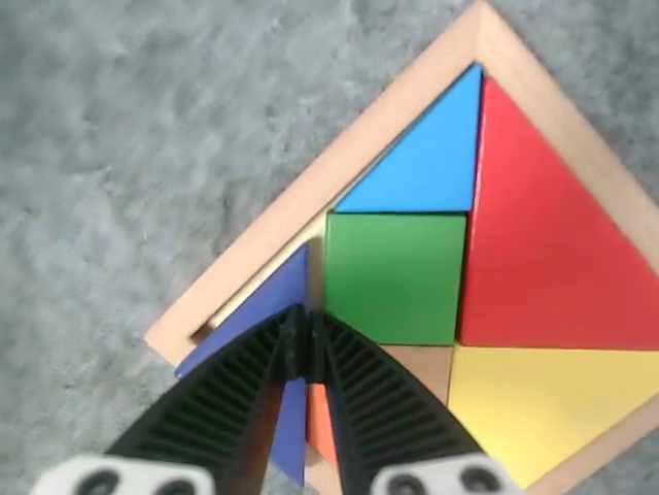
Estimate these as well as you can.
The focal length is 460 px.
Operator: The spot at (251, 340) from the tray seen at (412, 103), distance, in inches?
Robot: 2.7 inches
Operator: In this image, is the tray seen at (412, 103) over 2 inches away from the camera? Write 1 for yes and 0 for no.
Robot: 1
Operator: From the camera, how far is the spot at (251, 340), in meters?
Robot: 0.110 meters
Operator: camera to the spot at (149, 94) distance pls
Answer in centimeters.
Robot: 11.9 centimeters
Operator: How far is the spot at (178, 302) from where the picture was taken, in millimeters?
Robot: 125 millimeters
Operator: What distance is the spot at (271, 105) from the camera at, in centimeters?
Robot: 12.0 centimeters
